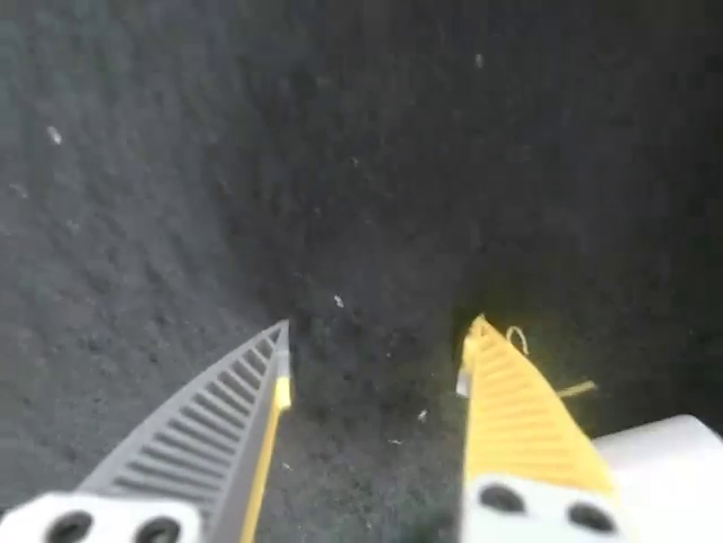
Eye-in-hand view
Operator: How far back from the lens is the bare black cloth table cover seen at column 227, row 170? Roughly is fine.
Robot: 5 inches
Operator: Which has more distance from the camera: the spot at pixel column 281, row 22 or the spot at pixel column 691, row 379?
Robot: the spot at pixel column 691, row 379
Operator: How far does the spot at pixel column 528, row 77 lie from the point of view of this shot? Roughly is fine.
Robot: 4 inches
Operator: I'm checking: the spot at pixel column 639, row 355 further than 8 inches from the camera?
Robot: no
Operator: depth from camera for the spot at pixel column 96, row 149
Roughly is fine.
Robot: 5 inches
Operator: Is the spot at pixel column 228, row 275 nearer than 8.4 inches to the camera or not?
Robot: yes
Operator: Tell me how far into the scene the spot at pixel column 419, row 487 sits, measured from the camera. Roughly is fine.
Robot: 6 inches
